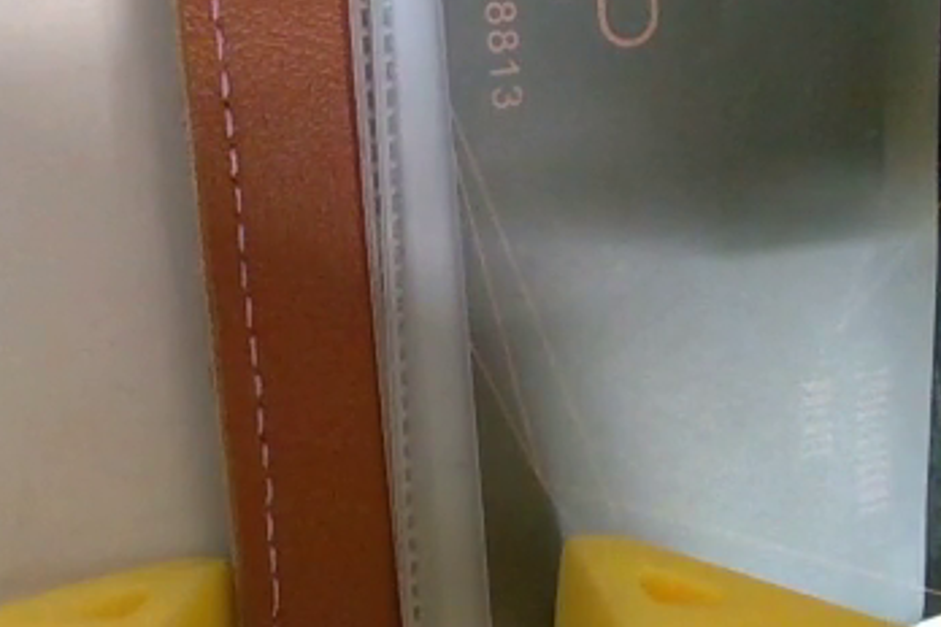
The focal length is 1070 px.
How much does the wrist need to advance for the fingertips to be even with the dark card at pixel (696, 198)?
The approach depth from the fingertips to the dark card at pixel (696, 198) is about 1.6 centimetres.
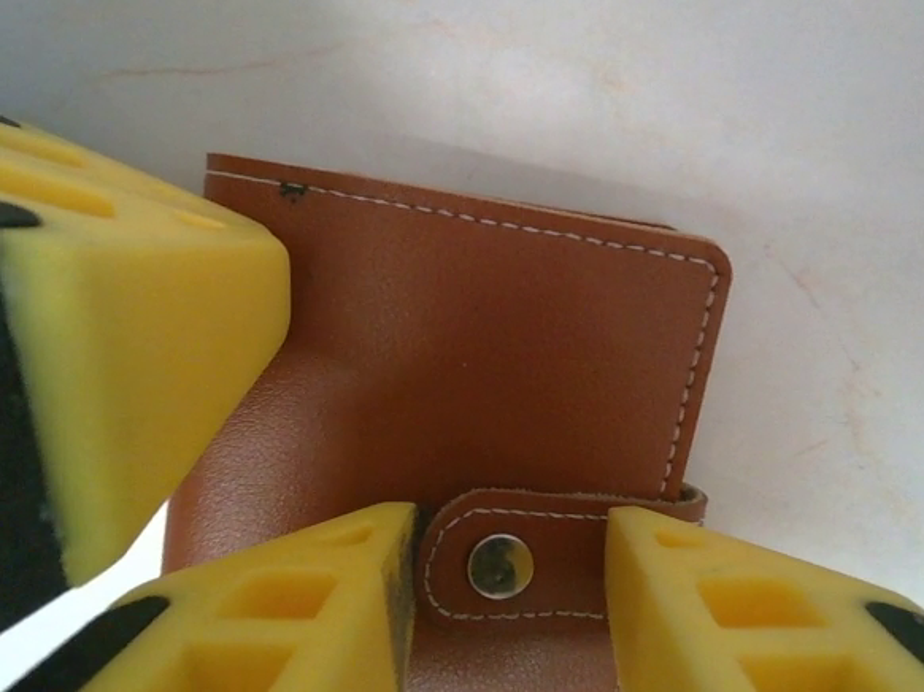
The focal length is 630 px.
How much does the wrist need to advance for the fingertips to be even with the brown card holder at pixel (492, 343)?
The approach depth from the fingertips to the brown card holder is about 0.7 centimetres.
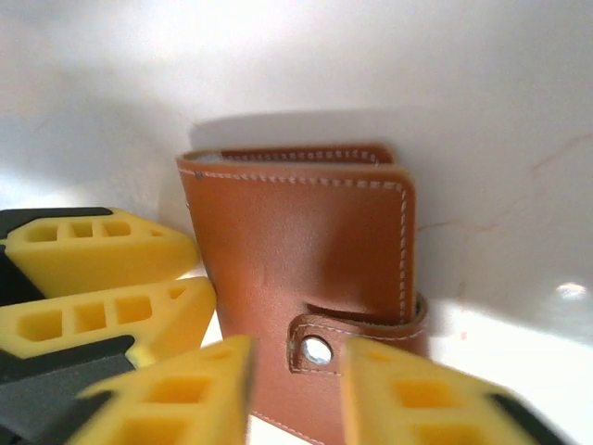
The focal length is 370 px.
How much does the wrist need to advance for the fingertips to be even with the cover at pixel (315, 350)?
The approach depth from the fingertips to the cover is about 0.8 centimetres.
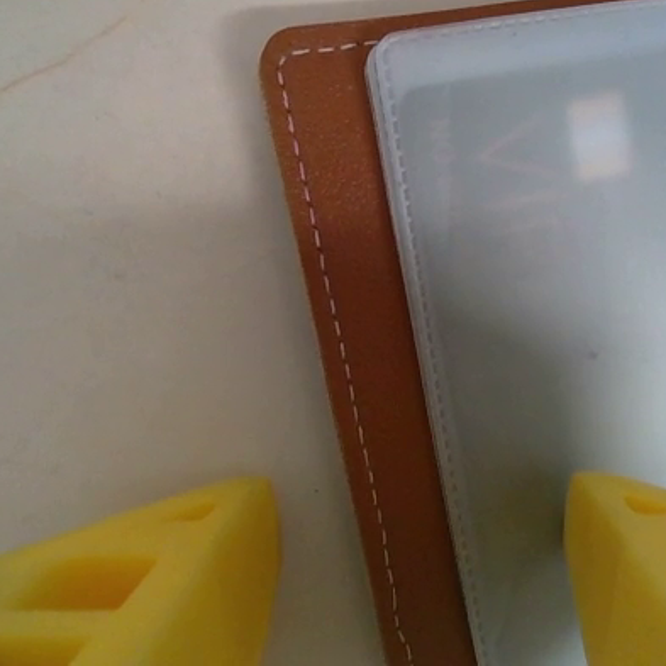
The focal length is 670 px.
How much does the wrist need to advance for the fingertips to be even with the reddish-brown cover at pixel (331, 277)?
The approach depth from the fingertips to the reddish-brown cover at pixel (331, 277) is about 0.8 centimetres.
